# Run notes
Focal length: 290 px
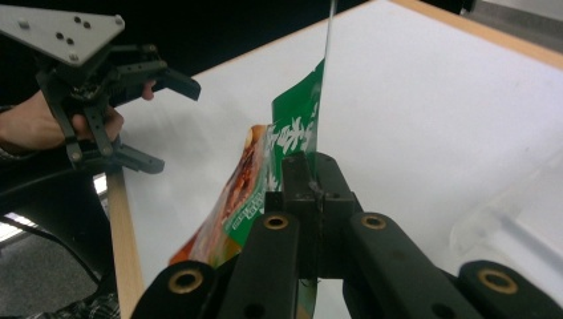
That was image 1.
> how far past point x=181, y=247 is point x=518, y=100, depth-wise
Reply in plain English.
About 4.9 centimetres.
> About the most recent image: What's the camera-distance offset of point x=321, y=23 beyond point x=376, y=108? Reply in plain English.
Close to 14.8 centimetres.
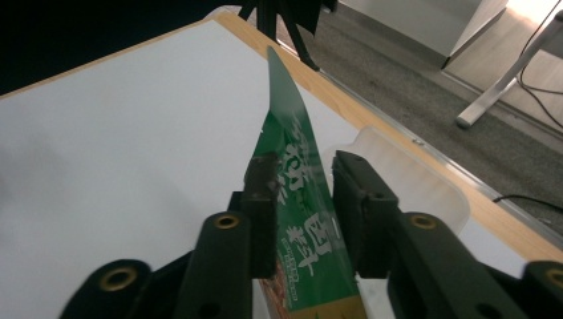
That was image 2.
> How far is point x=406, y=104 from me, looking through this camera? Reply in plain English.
Roughly 136.9 centimetres.
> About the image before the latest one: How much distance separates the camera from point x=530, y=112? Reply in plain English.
30.6 centimetres.
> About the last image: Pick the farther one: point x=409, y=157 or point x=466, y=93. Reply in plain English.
Point x=466, y=93 is deeper.
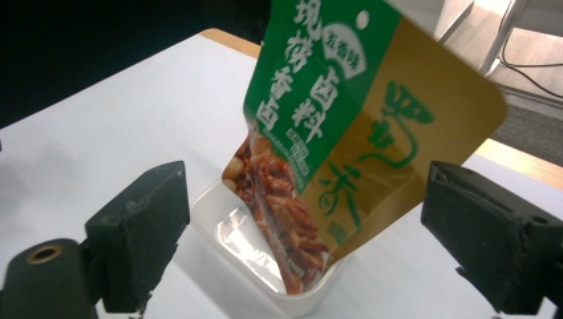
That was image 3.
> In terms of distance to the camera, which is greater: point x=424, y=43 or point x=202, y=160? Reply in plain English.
Point x=202, y=160, I'd say.
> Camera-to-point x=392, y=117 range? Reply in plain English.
Estimated at 13.6 centimetres.
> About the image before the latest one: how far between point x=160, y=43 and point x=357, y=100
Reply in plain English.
102.6 centimetres
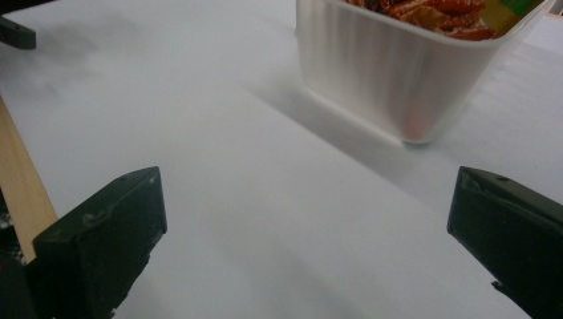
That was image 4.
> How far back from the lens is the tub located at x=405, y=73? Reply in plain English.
Around 17.3 centimetres.
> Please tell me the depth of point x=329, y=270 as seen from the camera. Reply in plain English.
Point x=329, y=270 sits about 17.1 centimetres away.
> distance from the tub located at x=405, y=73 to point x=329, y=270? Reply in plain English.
Looks like 12.6 centimetres.
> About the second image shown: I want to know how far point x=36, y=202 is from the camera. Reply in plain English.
It's about 32.8 centimetres away.
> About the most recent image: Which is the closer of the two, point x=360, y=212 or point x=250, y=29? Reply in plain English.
Point x=360, y=212 is the nearer one.
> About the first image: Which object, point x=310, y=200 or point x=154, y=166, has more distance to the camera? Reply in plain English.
Point x=154, y=166 is further away.
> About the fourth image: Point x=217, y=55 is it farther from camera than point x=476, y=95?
yep
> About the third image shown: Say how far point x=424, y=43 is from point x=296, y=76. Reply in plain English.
The distance is about 9.4 centimetres.
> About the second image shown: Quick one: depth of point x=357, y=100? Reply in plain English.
135.2 centimetres from the camera.
